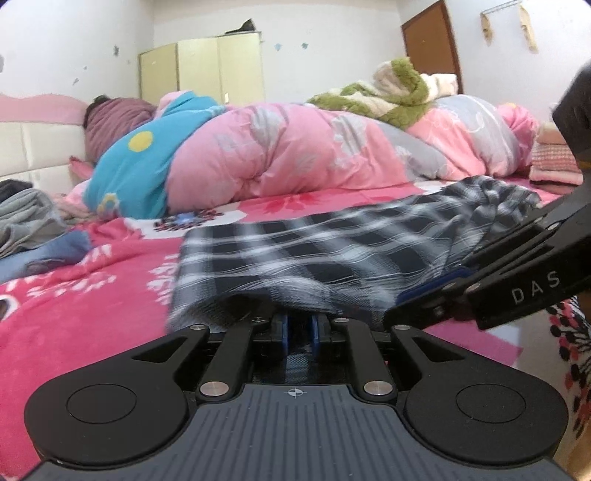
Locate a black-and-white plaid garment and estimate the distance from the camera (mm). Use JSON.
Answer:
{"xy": [314, 244], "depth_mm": 261}

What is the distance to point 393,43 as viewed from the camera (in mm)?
2407

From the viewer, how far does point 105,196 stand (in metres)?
0.490

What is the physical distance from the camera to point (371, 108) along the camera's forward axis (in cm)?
59.8

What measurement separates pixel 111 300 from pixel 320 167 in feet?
1.565

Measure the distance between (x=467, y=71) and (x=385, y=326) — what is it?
8.451 feet

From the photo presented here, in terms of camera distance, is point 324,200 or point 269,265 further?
point 324,200

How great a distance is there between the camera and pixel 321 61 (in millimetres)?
2391

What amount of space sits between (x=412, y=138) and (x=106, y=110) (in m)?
1.248

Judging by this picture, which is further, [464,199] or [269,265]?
[464,199]

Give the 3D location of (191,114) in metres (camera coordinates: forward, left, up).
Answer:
(0.582, 0.253, 0.311)

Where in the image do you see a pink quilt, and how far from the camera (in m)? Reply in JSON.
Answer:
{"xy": [296, 155], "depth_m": 0.551}

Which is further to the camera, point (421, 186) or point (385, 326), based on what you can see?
point (421, 186)

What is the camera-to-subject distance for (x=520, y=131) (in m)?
0.661

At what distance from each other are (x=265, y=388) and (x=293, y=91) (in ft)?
9.308

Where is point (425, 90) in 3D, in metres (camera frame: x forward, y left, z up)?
(0.549, -0.314, 0.373)

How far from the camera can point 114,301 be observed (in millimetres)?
201

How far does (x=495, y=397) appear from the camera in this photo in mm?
46

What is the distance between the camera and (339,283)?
0.176 meters
